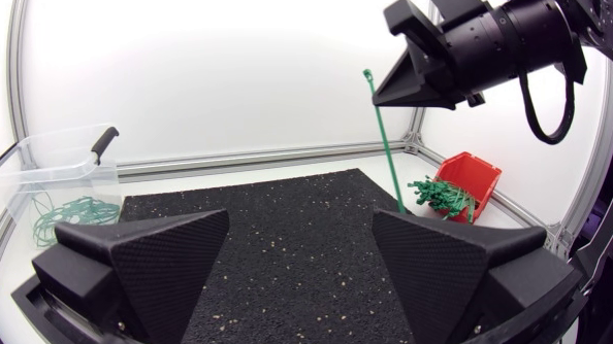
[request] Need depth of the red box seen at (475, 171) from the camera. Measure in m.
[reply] 0.567 m.
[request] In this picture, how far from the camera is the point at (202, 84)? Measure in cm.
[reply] 48.7 cm.
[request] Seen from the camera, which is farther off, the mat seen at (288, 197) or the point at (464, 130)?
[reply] The point at (464, 130).
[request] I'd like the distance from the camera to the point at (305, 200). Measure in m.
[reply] 0.498 m.
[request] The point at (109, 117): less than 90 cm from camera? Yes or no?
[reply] Yes.
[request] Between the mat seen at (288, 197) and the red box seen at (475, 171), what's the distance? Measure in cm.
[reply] 54.7 cm.
